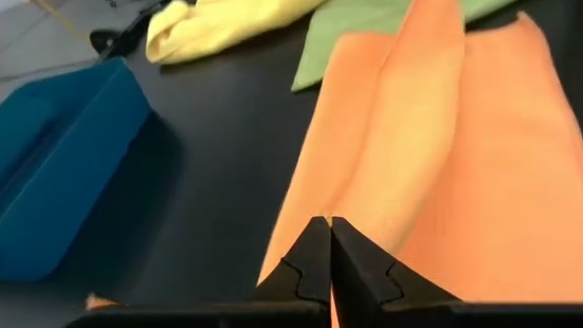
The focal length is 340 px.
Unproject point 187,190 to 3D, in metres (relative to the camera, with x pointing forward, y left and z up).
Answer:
(0.323, 0.097, -0.026)

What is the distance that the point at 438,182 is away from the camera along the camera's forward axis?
237mm

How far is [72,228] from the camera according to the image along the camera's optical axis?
1.081ft

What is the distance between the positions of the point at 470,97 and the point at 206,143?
252mm

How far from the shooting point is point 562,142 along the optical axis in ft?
0.744

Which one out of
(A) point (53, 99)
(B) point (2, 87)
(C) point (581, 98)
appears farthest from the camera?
(B) point (2, 87)

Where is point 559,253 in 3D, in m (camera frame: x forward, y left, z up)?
(0.183, -0.148, -0.050)

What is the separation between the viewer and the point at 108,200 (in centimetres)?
35.2

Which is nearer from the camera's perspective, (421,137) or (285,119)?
(421,137)

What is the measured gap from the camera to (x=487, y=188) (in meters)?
0.222

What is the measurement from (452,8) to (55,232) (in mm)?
416

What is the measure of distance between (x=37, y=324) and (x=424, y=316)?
340 millimetres

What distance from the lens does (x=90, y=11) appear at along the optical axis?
13.656 ft

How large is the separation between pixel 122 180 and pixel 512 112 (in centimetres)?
37.0

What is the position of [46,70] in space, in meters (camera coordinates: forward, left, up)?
(3.276, 2.317, 0.882)

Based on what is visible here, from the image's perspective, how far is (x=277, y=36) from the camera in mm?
472

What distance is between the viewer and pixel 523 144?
23.4cm

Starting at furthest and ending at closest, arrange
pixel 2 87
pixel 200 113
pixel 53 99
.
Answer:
pixel 2 87 → pixel 53 99 → pixel 200 113

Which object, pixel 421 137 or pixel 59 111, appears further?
pixel 59 111

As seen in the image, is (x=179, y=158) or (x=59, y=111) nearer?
(x=179, y=158)

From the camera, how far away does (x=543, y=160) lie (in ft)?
0.730

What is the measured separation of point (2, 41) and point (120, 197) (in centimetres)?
565.8

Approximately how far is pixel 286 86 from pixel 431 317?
360mm
